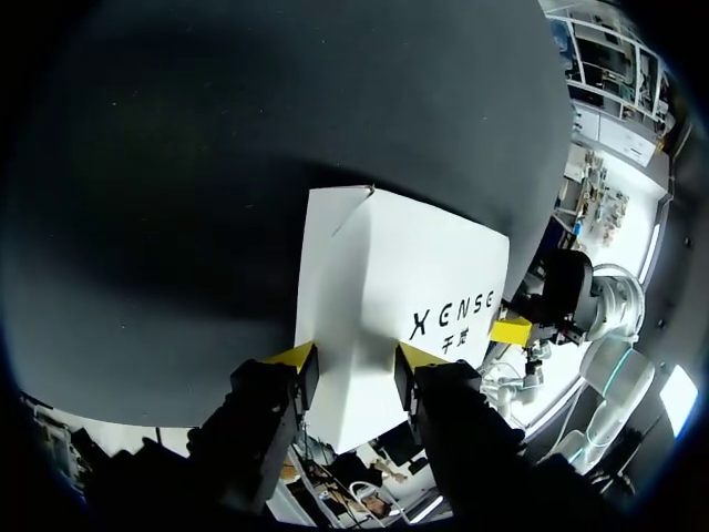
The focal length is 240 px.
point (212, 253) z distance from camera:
9.6 centimetres
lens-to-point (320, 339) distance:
10.0 centimetres
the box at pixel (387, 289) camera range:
9.6 centimetres
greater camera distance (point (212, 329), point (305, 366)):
Point (212, 329)
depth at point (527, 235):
37.8 centimetres
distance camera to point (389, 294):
9.8 centimetres
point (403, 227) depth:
9.7 centimetres
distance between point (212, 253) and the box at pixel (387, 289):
8.2 centimetres
